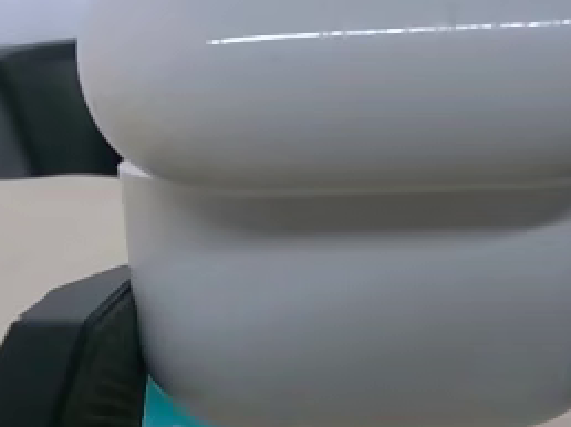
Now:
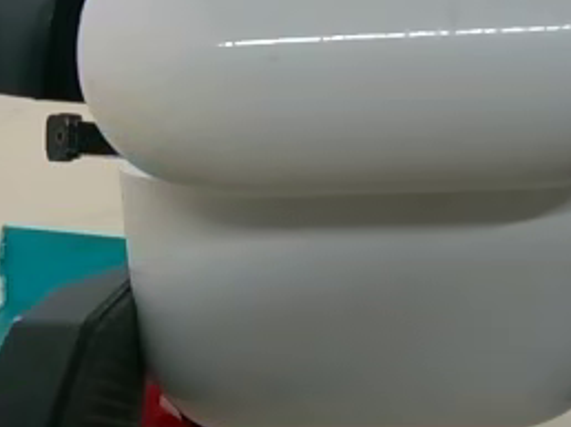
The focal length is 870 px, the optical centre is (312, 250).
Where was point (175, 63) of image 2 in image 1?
moved
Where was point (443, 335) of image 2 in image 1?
moved
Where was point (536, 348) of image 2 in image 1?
moved
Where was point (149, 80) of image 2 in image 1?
moved
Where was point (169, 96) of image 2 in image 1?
moved
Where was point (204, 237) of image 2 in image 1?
moved
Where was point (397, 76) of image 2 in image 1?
moved
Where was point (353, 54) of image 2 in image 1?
moved
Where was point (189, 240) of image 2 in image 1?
moved
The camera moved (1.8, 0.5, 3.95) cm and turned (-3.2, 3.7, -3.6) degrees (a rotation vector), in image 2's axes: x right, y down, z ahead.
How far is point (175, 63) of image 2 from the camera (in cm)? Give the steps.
In image 1: it moved, so can't triangulate
Estimated depth ≈ 7.2 cm
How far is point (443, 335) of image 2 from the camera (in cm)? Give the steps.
In image 1: it moved, so can't triangulate
Estimated depth ≈ 8.3 cm
